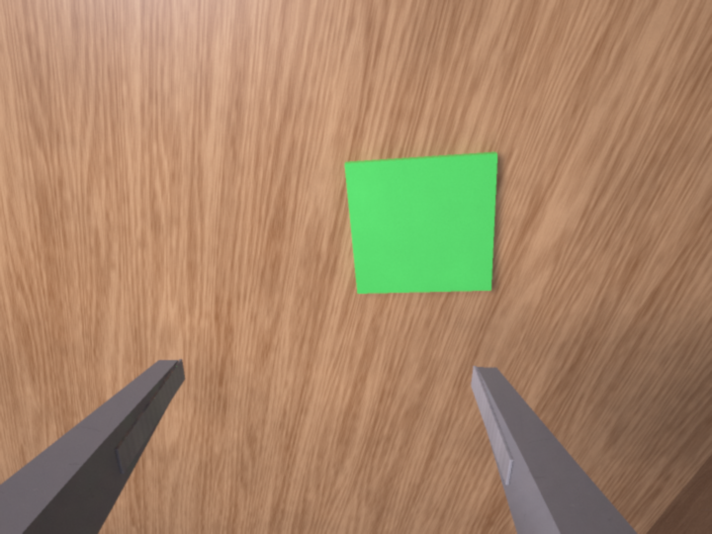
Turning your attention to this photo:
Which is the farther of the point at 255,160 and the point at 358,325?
the point at 358,325

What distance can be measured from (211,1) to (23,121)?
112mm

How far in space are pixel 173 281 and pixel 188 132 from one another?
83 mm

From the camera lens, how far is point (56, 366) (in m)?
0.279

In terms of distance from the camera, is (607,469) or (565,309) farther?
(607,469)

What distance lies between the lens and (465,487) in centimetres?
28.4

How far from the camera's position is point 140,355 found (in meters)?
0.267

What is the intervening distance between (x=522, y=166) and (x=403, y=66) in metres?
0.067

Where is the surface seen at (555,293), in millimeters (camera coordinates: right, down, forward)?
(99, 13, 219)

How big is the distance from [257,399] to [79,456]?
198 mm

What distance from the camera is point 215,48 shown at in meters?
0.188

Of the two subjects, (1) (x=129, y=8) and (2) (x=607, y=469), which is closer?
(1) (x=129, y=8)

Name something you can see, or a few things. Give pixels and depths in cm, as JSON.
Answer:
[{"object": "tile", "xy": [422, 222], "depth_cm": 20.6}]

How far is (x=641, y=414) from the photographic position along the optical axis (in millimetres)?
244

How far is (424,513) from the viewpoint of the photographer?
29.9 cm

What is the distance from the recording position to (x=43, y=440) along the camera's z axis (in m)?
0.311

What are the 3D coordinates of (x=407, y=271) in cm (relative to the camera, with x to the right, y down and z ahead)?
(2.6, 0.2, 21.8)

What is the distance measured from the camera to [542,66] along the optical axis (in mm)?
177
